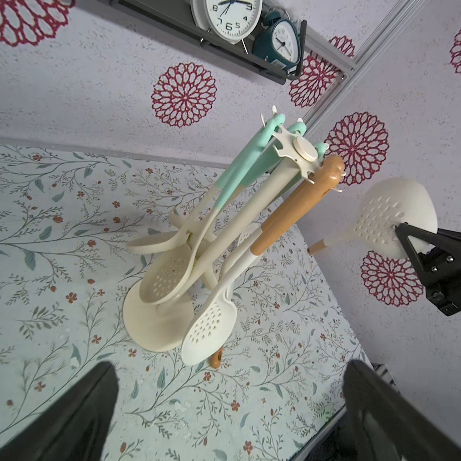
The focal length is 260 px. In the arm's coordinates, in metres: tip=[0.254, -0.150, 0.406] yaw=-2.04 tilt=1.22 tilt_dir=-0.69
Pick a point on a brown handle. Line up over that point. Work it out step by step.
Brown handle: at (310, 193)
Where the gripper would land: (90, 435)
Error right in the picture ≈ 0.088 m
Error up in the picture ≈ 0.152 m
Picture right, in the arm's axes = (cos(yaw), sin(yaw)) = (cos(-2.04), sin(-2.04)) = (-0.452, -0.892)
Picture up, in the arm's axes = (-sin(yaw), cos(yaw)) = (0.892, -0.452)
Move = error right × picture right + error up × picture up = 0.088 × (-0.452, -0.892) + 0.152 × (0.892, -0.452) = (0.096, -0.147) m
New position = tip + move = (0.254, -0.150) + (0.096, -0.147) = (0.350, -0.297) m
Distance to move = √(0.096² + (-0.147)²) = 0.176 m
Lined up before moving (within 0.02 m)? 0.176 ≥ 0.02, so no
